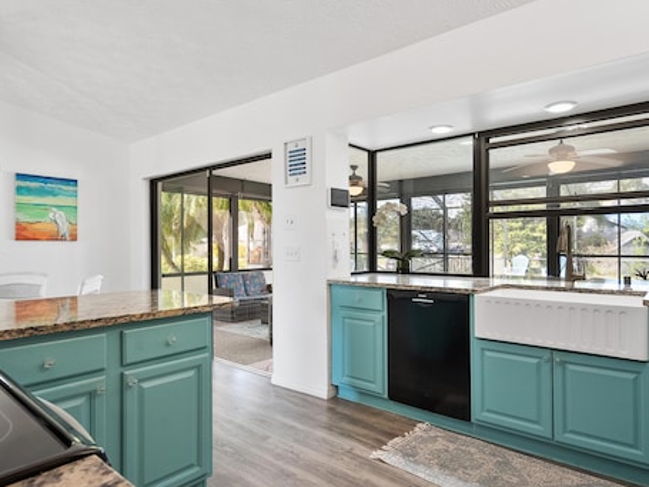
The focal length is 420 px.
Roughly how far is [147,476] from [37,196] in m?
3.90

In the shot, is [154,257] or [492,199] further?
[154,257]

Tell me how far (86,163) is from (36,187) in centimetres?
58

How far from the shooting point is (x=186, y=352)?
1914 mm

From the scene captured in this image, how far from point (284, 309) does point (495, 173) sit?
1998 millimetres

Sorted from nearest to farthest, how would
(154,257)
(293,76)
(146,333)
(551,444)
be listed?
(146,333), (551,444), (293,76), (154,257)

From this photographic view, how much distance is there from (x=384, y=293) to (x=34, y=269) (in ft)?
12.4

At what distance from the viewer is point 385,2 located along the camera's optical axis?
2303 millimetres

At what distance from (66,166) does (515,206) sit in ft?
15.2

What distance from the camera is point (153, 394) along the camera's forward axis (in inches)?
71.2

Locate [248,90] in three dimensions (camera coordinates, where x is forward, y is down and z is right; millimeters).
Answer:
(3550, -1253, -605)

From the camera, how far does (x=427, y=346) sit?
2686 millimetres

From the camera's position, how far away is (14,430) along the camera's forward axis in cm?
68

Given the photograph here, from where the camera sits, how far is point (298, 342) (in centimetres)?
341

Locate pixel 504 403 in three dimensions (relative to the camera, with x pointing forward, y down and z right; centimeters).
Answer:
(231, 91, 103)

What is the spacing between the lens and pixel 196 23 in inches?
107

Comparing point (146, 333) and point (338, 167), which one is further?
point (338, 167)

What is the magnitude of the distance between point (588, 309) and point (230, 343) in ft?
13.0

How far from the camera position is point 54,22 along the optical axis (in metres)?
2.90

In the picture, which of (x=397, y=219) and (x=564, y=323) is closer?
(x=564, y=323)

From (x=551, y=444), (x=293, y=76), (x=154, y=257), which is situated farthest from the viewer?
(x=154, y=257)

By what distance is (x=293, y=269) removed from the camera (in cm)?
345

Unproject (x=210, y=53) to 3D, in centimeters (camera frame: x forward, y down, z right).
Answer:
(306, -133, -79)
